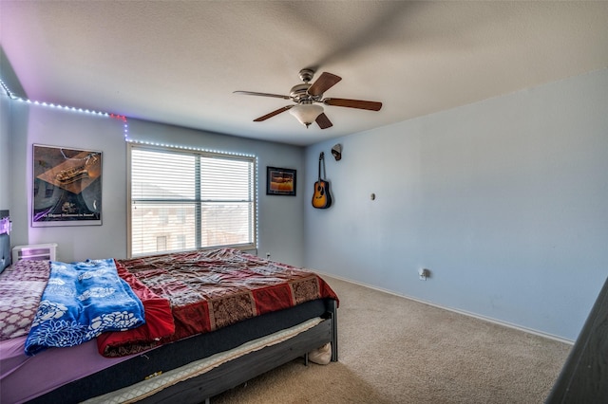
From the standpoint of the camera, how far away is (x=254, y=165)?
4.84 metres

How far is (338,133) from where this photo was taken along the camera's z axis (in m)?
4.54

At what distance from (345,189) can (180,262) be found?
2801 mm

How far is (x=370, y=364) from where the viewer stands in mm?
2254

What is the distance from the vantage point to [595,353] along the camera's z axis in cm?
47

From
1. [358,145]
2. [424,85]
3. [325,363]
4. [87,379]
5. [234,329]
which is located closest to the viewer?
[87,379]

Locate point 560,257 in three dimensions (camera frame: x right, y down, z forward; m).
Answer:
(2.39, 0.52, 2.67)

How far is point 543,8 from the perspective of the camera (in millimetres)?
1668

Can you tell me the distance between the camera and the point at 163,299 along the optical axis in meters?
1.69

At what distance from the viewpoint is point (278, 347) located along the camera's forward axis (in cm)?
201

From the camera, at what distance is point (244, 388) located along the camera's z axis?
199cm

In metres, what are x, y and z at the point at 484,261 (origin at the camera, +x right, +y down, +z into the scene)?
(1.98, 0.65, 3.15)

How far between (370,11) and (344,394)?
243cm

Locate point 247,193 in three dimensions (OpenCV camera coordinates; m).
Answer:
(-0.95, -0.14, 4.82)

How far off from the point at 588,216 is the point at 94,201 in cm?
510

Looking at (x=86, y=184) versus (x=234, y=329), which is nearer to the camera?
(x=234, y=329)

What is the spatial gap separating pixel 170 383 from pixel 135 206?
2.79 m

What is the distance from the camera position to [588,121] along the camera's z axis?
252 centimetres

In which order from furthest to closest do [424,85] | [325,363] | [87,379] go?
[424,85]
[325,363]
[87,379]

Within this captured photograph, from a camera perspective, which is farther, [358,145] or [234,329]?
[358,145]

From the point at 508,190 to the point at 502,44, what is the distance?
1.55 metres

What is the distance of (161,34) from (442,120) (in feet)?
10.1

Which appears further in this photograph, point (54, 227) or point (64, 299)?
point (54, 227)
